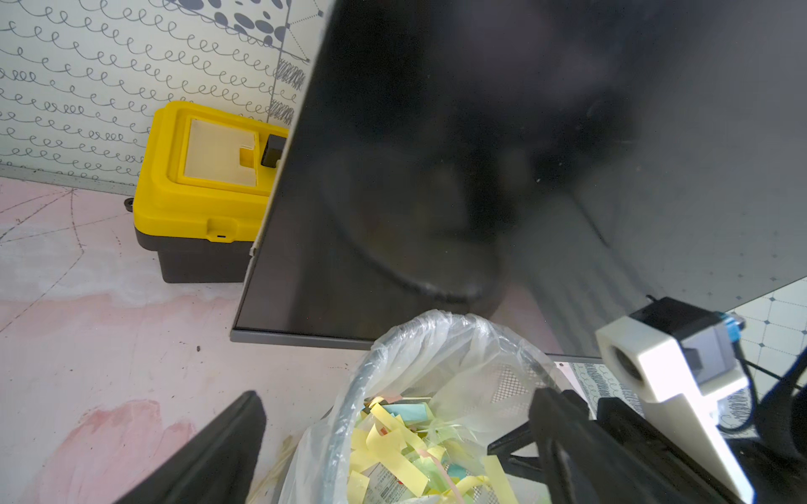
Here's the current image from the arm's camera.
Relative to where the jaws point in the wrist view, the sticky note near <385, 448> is 22 cm down.
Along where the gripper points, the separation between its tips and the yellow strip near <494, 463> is 5 cm.
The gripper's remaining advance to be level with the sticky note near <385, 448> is 11 cm.
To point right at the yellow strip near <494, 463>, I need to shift 7 cm right and 14 cm down.
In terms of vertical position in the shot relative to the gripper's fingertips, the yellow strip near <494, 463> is further down.
